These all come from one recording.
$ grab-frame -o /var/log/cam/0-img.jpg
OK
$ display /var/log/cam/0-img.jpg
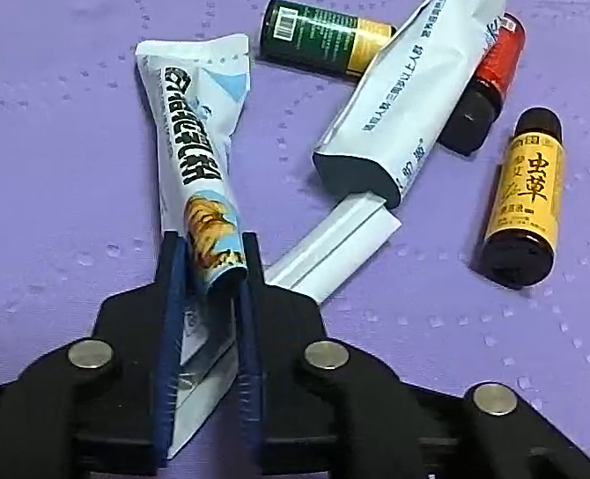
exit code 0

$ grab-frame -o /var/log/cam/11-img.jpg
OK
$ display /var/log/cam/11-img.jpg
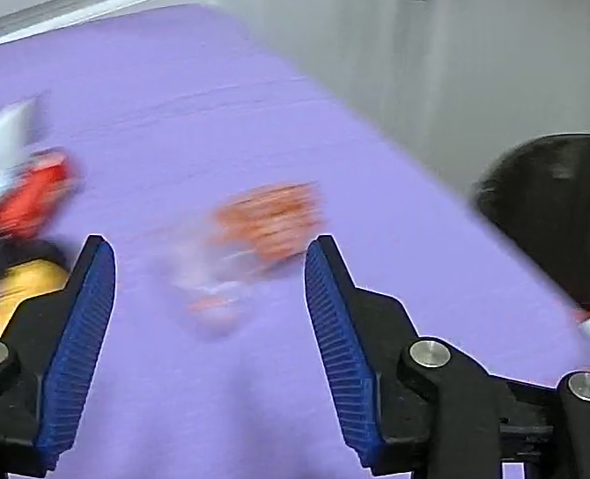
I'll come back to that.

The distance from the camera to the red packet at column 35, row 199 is 23.1 centimetres.
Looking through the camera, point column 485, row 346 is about 21.5 centimetres away.
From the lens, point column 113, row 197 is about 26.3 centimetres away.
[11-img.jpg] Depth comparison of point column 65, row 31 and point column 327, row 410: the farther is point column 65, row 31.
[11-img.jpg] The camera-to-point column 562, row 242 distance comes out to 46.5 centimetres.
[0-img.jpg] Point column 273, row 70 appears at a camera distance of 21.1 centimetres.
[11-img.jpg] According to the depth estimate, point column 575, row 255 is 47.1 centimetres from the camera.
